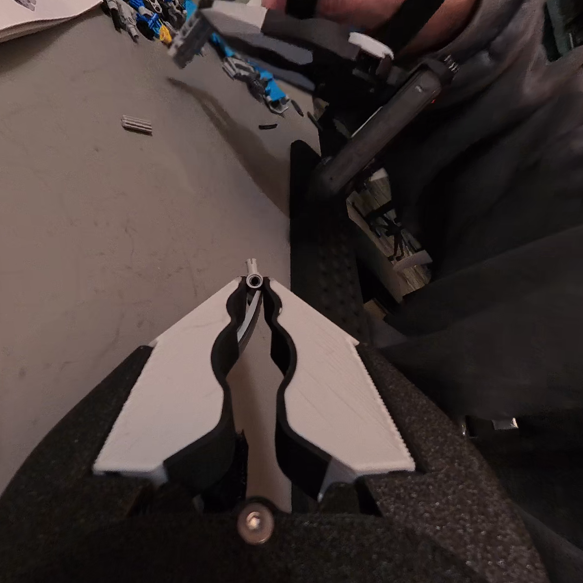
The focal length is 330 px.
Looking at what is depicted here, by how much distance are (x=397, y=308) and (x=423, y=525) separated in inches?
15.21

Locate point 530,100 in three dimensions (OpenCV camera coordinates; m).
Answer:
(0.215, -0.174, 0.338)

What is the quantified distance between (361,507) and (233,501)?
119mm

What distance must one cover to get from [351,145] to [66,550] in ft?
0.923

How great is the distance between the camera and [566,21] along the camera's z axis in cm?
473.9

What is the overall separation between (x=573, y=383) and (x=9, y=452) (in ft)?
1.081

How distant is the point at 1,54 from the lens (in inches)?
6.55

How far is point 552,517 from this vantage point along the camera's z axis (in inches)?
9.17

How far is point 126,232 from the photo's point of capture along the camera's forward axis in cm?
17.8

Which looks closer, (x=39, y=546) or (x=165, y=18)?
(x=39, y=546)

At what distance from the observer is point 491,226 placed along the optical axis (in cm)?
36.8

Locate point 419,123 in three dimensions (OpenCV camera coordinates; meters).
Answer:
(0.131, -0.178, 0.379)

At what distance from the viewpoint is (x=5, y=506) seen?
0.050 m

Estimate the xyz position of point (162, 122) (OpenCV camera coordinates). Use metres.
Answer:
(-0.104, -0.132, 0.257)

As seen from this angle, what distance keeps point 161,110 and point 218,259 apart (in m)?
0.137

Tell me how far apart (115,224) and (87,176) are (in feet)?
0.099

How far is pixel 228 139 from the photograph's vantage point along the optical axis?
0.336 m

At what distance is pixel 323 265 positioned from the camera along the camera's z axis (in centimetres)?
32.5

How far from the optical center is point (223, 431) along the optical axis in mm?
68
